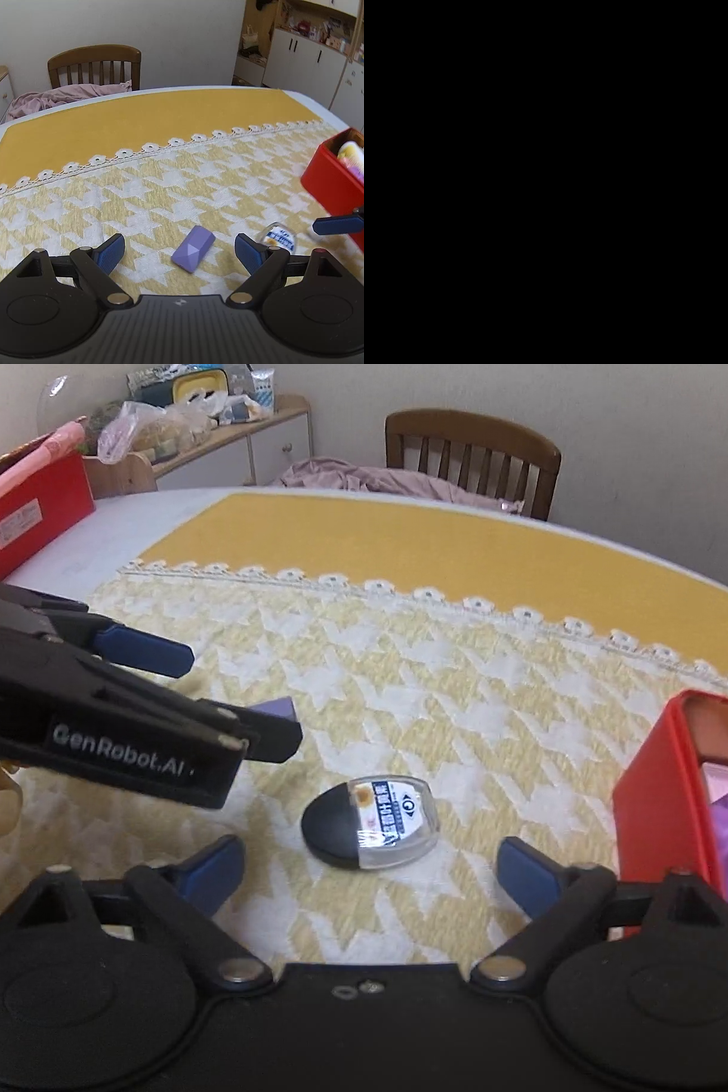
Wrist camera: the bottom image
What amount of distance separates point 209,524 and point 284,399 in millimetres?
781

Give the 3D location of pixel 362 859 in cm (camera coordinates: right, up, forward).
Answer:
(-0.1, -4.9, 16.1)

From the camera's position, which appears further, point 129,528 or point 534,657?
point 129,528

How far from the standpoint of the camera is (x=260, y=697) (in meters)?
0.236

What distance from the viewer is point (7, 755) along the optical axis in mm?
78

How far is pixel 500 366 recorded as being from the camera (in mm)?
716

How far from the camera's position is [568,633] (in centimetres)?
26.8

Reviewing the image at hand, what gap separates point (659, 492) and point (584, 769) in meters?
1.030

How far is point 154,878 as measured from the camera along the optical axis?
0.079 m

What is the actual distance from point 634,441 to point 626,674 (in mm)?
919

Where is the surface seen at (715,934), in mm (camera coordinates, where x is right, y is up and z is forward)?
(60, -35, 51)

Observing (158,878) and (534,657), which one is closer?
(158,878)

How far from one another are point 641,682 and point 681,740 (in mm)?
124

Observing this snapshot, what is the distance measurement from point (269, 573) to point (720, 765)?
328 mm

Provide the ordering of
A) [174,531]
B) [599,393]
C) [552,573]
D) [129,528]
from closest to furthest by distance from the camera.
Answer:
[552,573] → [174,531] → [129,528] → [599,393]

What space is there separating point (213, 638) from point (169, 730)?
184 mm

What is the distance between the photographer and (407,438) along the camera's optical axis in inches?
35.90

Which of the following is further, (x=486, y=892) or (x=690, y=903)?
(x=486, y=892)

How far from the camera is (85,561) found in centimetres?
39.3

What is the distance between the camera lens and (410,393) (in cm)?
83.2

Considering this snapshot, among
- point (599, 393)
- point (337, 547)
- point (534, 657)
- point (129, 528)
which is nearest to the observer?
point (534, 657)

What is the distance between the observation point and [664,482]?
2.497ft

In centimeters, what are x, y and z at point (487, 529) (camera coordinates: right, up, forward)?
(11.4, 18.7, 37.6)
